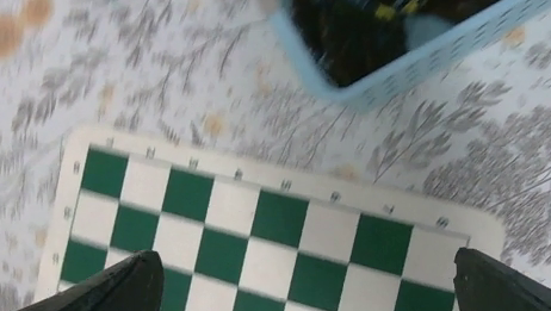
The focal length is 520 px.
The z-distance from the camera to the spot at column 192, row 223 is 388 mm.
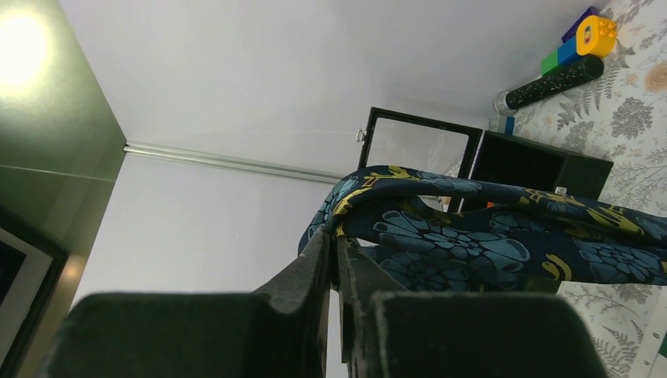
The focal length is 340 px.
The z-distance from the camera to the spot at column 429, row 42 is 643 mm.
